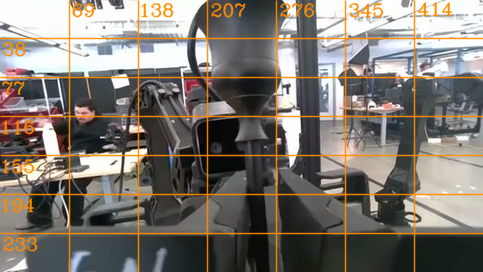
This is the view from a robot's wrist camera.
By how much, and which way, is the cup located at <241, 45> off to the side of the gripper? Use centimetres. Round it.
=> 1 centimeter to the left
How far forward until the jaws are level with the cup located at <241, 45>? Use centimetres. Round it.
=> 1 centimeter
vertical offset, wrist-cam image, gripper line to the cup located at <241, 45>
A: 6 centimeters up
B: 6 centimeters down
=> A: 6 centimeters up
